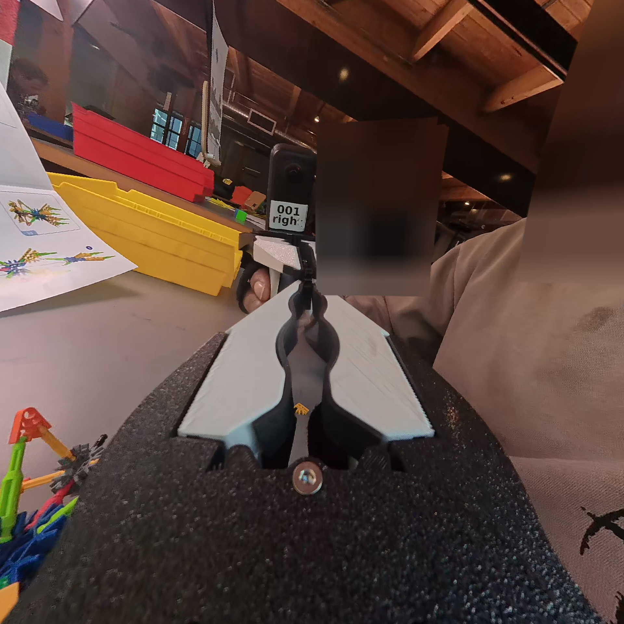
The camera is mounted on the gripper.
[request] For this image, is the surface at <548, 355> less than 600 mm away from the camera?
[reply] Yes
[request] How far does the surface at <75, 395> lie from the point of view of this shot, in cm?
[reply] 20.2 cm
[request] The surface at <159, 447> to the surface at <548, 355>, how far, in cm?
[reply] 30.0 cm
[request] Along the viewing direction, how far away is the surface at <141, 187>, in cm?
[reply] 63.5 cm
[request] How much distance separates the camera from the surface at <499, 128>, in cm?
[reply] 375.4 cm
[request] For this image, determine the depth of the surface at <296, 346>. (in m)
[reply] 0.428 m
